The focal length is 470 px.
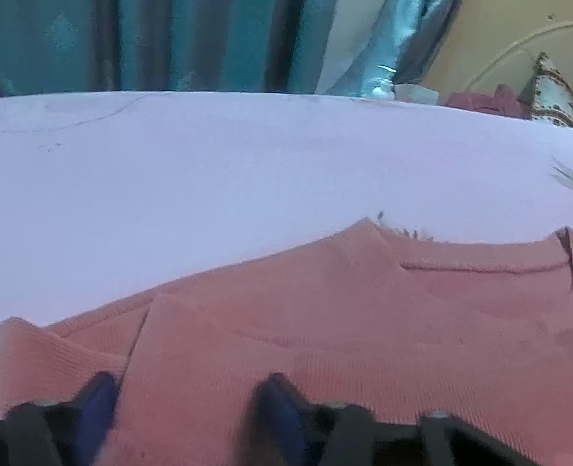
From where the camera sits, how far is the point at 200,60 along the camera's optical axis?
1105 mm

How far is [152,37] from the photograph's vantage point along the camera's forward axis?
1.028m

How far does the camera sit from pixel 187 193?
24.0cm

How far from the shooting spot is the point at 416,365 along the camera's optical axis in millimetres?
174

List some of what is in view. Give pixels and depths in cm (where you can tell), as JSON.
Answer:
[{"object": "bed sheet", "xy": [14, 225], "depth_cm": 19.6}, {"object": "pink knit sweater", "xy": [422, 352], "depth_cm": 18.0}, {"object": "cream headboard", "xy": [567, 38]}]

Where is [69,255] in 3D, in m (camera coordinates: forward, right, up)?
(0.189, -0.094, -0.009)

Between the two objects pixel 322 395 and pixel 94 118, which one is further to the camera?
pixel 94 118

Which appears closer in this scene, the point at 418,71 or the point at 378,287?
the point at 378,287

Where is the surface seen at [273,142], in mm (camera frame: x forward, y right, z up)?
(301, -7, 59)

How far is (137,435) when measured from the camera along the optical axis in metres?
0.130

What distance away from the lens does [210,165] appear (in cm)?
26.6

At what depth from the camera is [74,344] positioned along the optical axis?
0.480ft

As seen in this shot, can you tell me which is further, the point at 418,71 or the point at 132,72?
the point at 418,71

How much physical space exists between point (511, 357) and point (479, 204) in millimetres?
136

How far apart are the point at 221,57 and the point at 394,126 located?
2.868 feet

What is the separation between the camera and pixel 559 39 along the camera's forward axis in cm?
128.1

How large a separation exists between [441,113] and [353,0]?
3.008 ft

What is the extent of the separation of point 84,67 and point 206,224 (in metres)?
0.962
